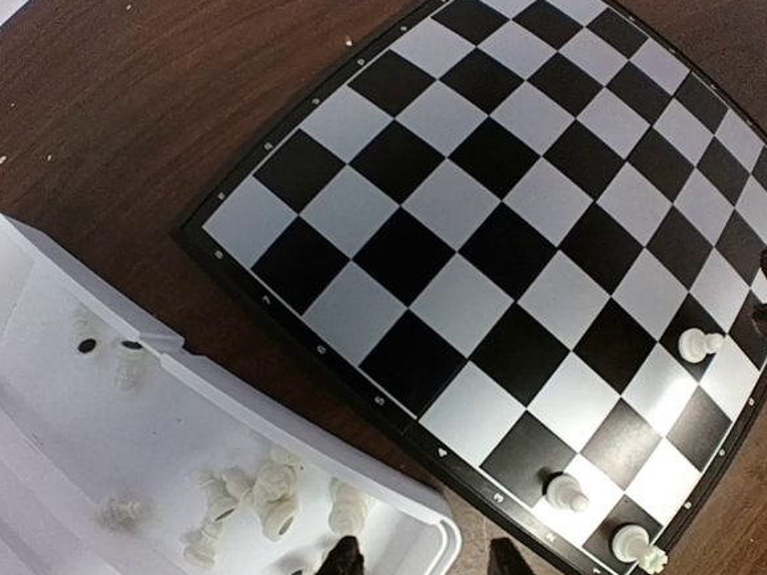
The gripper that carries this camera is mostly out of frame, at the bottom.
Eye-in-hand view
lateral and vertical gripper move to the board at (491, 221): 2.8cm to the right / 5.0cm up
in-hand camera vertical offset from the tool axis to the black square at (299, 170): 7.3cm up
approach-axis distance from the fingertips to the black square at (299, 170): 13.6cm
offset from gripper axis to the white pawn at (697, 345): 13.0cm to the right / 0.1cm up
